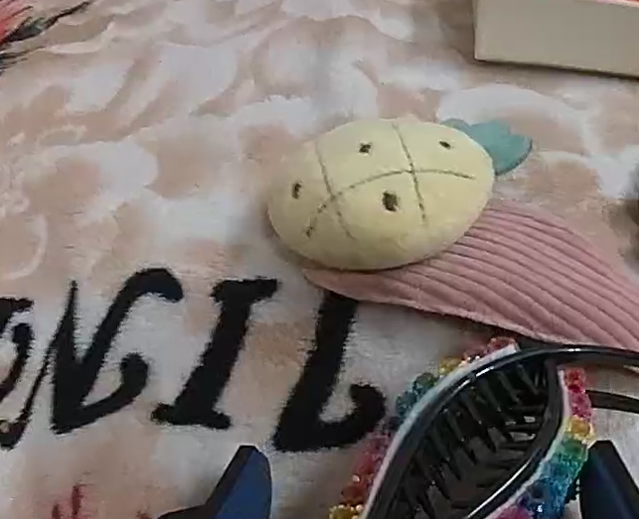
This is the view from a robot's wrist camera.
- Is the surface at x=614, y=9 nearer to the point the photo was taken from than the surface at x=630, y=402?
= No
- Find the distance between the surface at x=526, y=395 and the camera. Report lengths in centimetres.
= 11.4
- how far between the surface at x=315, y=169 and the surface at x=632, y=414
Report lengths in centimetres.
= 10.0
